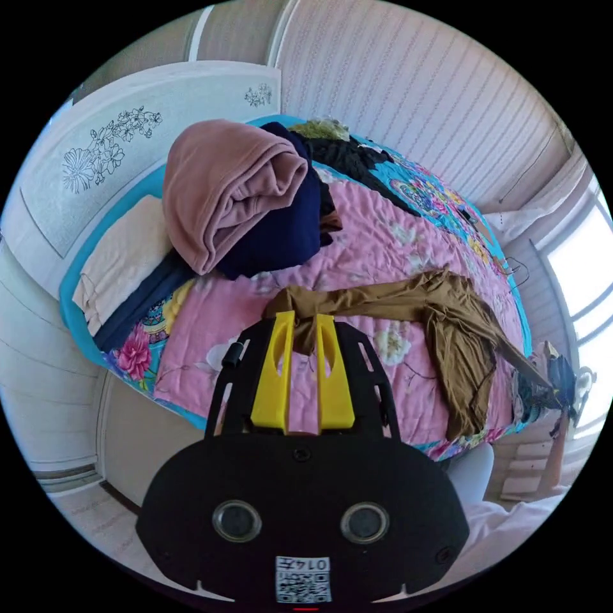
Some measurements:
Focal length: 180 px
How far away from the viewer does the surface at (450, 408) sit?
402 mm.
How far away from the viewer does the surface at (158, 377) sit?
302 mm.
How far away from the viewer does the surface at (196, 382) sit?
318 mm.
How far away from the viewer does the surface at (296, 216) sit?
336 mm.
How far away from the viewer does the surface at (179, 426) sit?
317 mm.
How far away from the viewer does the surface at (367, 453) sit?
46 mm.
